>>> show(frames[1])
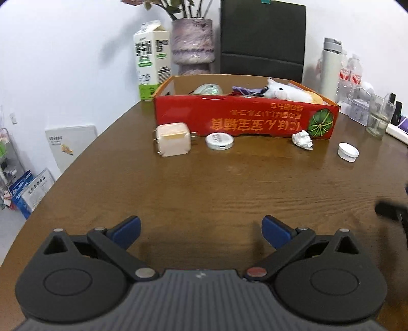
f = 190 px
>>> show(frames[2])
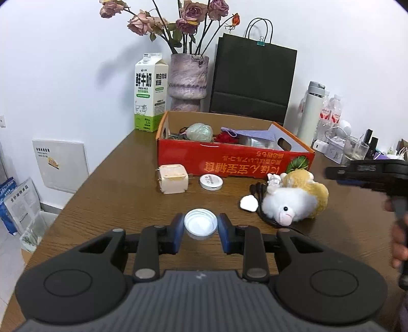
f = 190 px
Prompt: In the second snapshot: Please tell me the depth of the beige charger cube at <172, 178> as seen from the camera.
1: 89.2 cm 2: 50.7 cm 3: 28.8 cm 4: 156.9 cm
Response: 3

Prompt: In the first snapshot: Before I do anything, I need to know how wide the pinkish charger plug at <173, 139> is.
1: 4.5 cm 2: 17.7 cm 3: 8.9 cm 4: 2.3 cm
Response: 1

